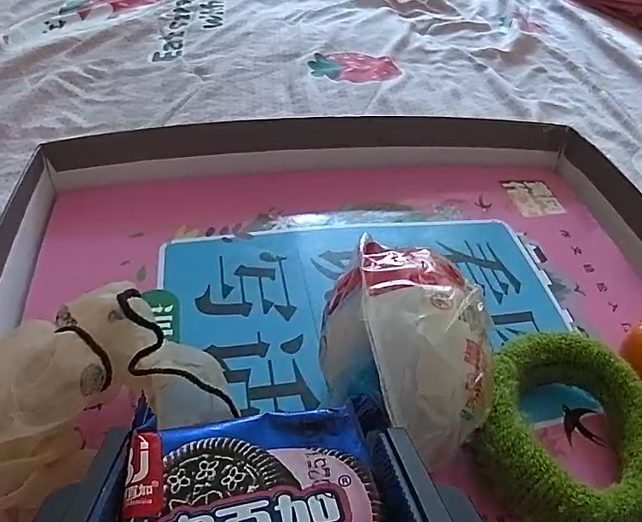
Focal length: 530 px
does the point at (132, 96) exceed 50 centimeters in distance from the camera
No

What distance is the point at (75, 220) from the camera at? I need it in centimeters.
Depth: 23.2 centimeters.

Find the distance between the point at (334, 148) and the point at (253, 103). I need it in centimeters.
roughly 9.1 centimeters

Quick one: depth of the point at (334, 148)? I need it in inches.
Its depth is about 10.8 inches.

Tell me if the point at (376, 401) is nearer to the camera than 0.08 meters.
No

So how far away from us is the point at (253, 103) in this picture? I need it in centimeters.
Somewhere near 33.5 centimeters.

